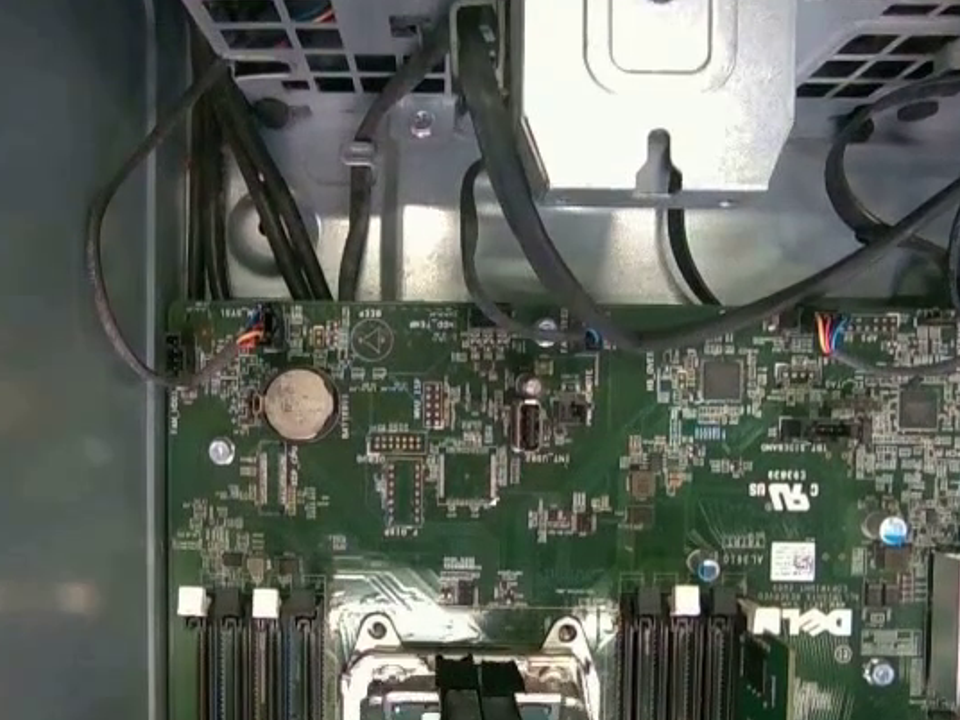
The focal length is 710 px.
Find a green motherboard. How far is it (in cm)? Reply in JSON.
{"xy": [735, 507], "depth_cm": 20.9}
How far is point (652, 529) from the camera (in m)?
0.210
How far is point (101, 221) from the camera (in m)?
0.168
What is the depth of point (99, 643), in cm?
17.6
